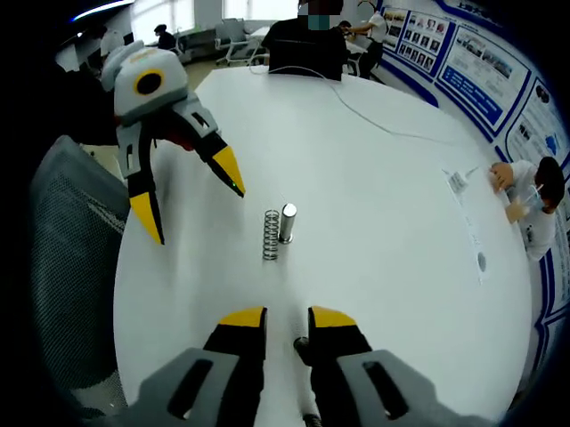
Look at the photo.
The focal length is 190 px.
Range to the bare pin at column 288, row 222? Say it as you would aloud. sixteen centimetres
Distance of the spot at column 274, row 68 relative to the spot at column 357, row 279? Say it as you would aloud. fifty-eight centimetres
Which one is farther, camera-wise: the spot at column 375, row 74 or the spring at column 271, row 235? the spot at column 375, row 74
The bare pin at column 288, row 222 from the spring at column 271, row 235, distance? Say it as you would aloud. five centimetres
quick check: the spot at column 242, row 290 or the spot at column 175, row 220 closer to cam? the spot at column 242, row 290
